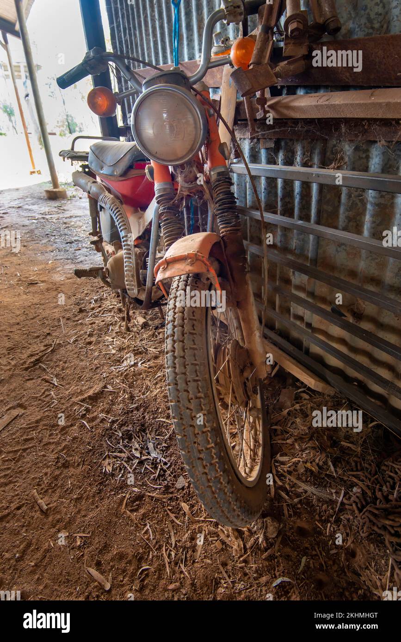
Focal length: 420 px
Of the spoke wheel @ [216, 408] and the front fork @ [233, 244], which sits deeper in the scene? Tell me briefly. The front fork lies farther out.
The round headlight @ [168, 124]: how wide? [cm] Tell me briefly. 16.6cm, roughly.
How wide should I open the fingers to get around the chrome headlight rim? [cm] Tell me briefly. I'd say 16.3cm.
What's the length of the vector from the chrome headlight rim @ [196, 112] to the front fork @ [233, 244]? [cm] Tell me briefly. Just about 30.0cm.
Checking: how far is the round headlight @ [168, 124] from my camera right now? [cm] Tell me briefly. I'd say 93.0cm.
